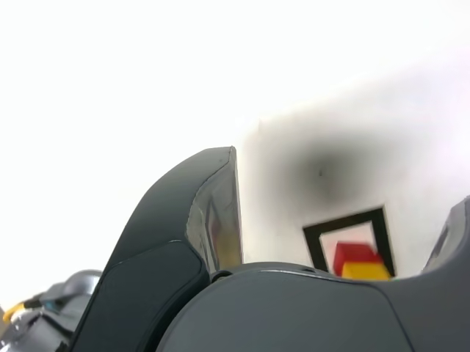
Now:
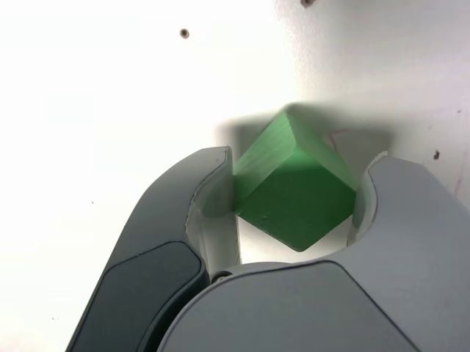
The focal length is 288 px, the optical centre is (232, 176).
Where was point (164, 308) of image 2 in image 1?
on the gripper
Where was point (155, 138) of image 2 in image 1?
out of view
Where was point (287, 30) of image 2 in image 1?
out of view
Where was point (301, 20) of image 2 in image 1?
out of view
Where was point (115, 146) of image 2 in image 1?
out of view
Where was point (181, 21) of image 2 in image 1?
out of view
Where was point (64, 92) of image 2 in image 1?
out of view
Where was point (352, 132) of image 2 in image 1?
out of view
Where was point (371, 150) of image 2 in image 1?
out of view
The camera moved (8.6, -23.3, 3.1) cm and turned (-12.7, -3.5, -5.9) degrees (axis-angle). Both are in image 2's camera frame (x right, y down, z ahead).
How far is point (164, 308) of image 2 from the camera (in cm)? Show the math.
In image 1: it moves with the camera, so can't triangulate
Estimated depth: about 6.1 cm
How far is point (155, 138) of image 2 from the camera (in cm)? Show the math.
In image 1: out of view, so can't triangulate
Estimated depth: about 17.3 cm
